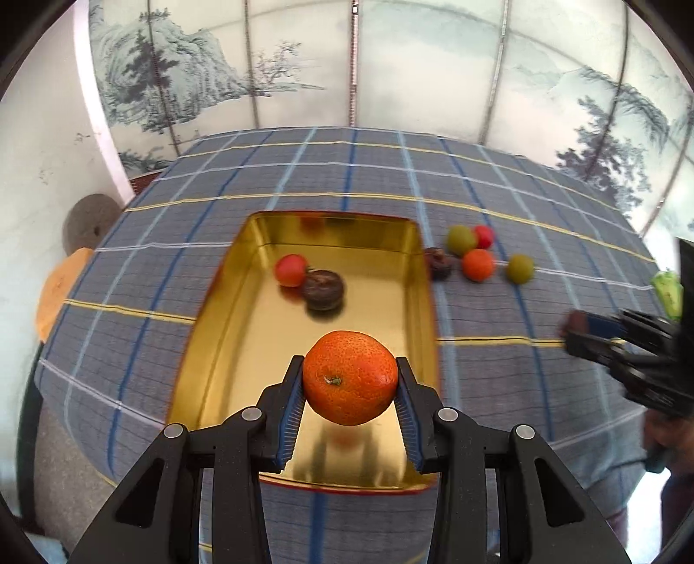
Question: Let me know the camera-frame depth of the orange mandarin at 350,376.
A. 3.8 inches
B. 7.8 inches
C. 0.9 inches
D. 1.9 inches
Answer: A

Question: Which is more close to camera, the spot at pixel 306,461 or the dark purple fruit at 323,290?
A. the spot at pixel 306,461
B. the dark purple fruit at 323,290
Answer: A

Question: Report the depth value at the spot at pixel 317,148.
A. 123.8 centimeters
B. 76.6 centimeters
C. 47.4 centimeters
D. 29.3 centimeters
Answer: C

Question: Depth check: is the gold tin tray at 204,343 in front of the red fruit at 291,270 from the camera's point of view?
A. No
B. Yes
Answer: B

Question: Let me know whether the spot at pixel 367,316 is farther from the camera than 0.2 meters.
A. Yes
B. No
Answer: A

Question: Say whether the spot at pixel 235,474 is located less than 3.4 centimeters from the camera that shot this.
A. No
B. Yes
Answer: A

